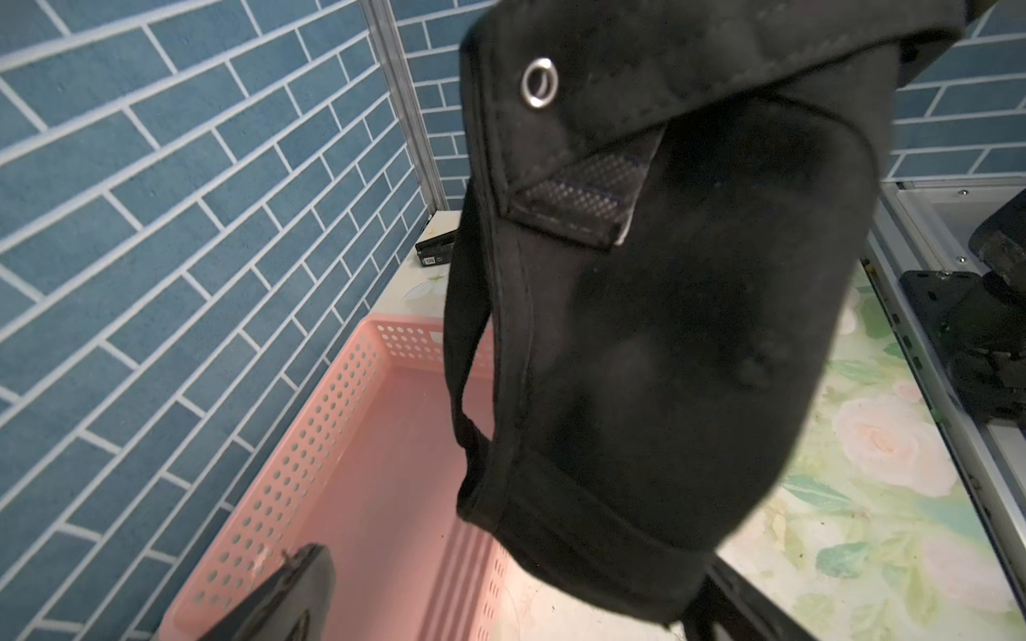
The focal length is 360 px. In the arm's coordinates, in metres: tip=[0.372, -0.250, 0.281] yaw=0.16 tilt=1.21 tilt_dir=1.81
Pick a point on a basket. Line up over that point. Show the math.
Basket: pixel (354, 486)
Spot straight below the gripper: below the picture
Gap right in the picture ≈ -0.227 m
Gap up in the picture ≈ 0.139 m
Picture right, in the arm's axes = (cos(yaw), sin(yaw)) = (cos(0.16), sin(0.16)) = (0.987, 0.159)
Picture up, in the arm's axes = (-sin(yaw), cos(yaw)) = (-0.159, 0.987)
Move = gap right * picture right + gap up * picture up = -0.227 * (0.987, 0.159) + 0.139 * (-0.159, 0.987) = (-0.246, 0.101) m
Target = tip + move = (0.372, -0.250) + (-0.246, 0.101) = (0.126, -0.149) m
Distance to move = sqrt((-0.246)^2 + 0.101^2) = 0.266 m
Lined up before the move (within 0.02 m)? 0.266 >= 0.02, so no
